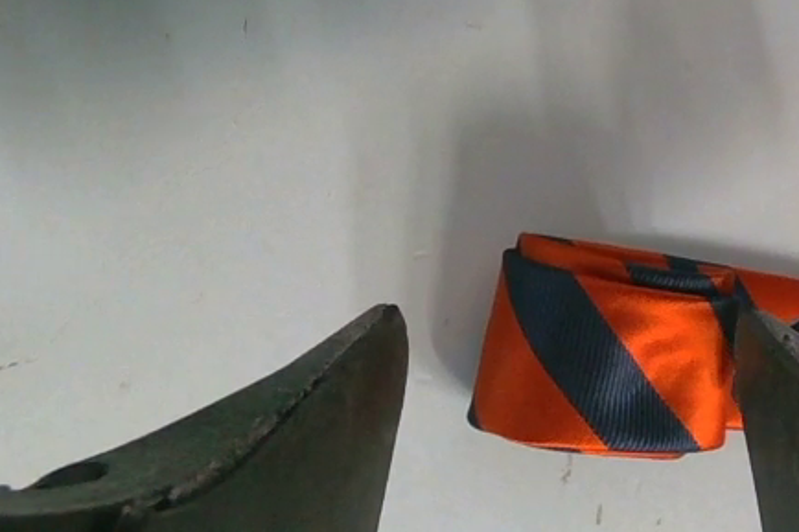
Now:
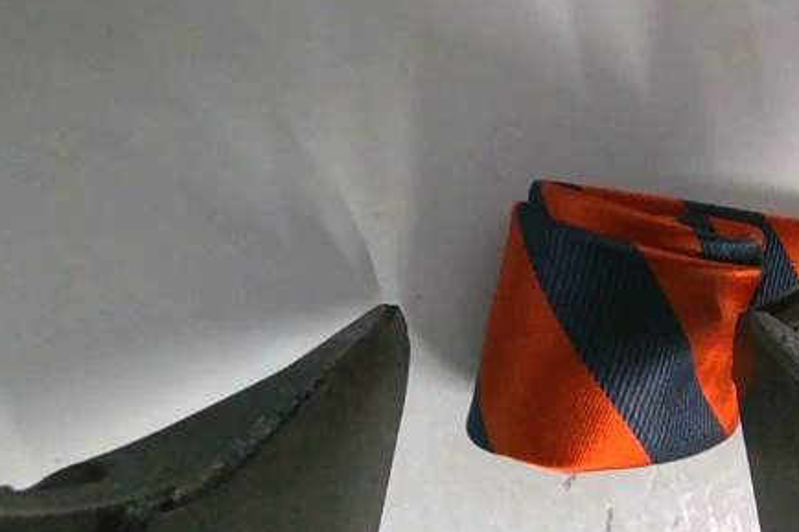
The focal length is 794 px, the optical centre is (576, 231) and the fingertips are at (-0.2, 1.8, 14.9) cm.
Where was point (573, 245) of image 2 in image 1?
[553, 282]
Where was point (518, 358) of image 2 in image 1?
[508, 367]
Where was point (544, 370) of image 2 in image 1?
[530, 377]
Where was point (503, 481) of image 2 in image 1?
[507, 471]
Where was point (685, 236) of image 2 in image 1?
[649, 278]
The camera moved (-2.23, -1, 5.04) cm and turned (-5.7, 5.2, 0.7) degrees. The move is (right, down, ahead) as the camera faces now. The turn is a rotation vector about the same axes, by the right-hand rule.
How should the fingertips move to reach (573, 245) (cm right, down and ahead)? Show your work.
In image 1: (553, 282)
Lens distortion: small
Corrected for the turn = (553, 282) rotated by (5.7, -5.2, -0.7) degrees = (481, 204)
Shift in x = 481 - 573 = -92 px
Pixels from centre = 481 - 576 = -95 px
Depth = (focal length * move right - pixels from centre * move ahead) / shift = (794 * (-2.23) - (-95) * 5.04) / (-92) = (-1770.62 - (-478.8)) / (-92) = -1291.82 / (-92) = 14.0 cm
Right of the camera = (x - centre x) * depth / focal length = (573 - 576) * 14.0 / 794 = -0.1 cm
Down from the camera = (y - centre y) * depth / focal length = (245 - 231) * 14.0 / 794 = 0.2 cm
Offset = (right, down, depth) - fingertips = (-0.1, 0.2, 14.0) - (-0.2, 1.8, 14.9) = (0.1, -1.6, -0.9) cm
If I closed now, would that point be between the fingertips? maybe
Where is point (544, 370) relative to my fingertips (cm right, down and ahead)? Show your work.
In image 1: (530, 377)
Lens distortion: small
Corrected for the turn = (530, 377) rotated by (5.7, -5.2, -0.7) degrees = (459, 298)
Shift in x = 459 - 544 = -85 px
Pixels from centre = 459 - 576 = -117 px
Depth = (focal length * move right - pixels from centre * move ahead) / shift = (794 * (-2.23) - (-117) * 5.04) / (-85) = (-1770.62 - (-589.68)) / (-85) = -1180.94 / (-85) = 13.9 cm
Right of the camera = (x - centre x) * depth / focal length = (544 - 576) * 13.9 / 794 = -0.6 cm
Down from the camera = (y - centre y) * depth / focal length = (370 - 231) * 13.9 / 794 = 2.4 cm
Offset = (right, down, depth) - fingertips = (-0.6, 2.4, 13.9) - (-0.2, 1.8, 14.9) = (-0.4, 0.6, -1.0) cm
If I closed now, would that point be between the fingertips? yes
